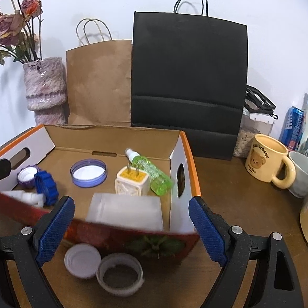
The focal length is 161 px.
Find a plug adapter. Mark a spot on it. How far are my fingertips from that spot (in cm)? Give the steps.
Where the fingertips would meet: at (133, 196), depth ≈ 12.9 cm
Plug adapter: at (133, 181), depth ≈ 20.2 cm
Forward = object depth - fingertip depth = 20.2 - 12.9 = 7.3 cm
Right of the fingertips ≈ 0.0 cm
Down from the fingertips ≈ 0.1 cm
Total distance = √(forward² + right² + down²) = √(7.3² + 0.0² + 0.1²) = 7.3 cm
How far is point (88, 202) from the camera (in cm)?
23.3
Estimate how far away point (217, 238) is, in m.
0.06
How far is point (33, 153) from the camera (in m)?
0.31
